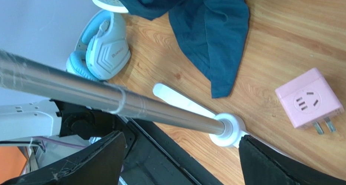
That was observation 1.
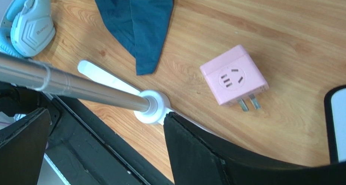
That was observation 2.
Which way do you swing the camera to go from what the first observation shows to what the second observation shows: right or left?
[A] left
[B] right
[B]
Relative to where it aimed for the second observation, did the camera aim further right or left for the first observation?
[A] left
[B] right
[A]
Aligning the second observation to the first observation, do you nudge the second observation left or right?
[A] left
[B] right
[B]
